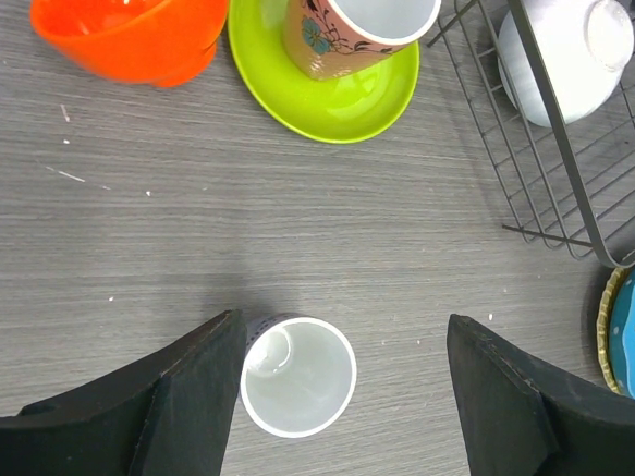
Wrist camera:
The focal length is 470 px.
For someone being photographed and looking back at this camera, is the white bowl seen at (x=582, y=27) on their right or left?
left

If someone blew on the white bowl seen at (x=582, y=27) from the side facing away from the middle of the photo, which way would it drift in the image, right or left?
left

